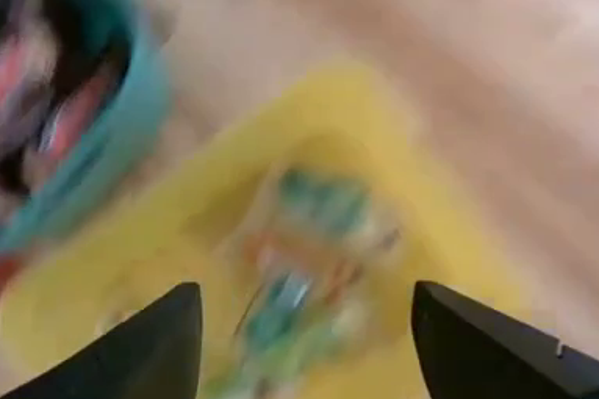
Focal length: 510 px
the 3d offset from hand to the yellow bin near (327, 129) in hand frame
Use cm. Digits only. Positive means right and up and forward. [2.0, 0.7, 15.9]
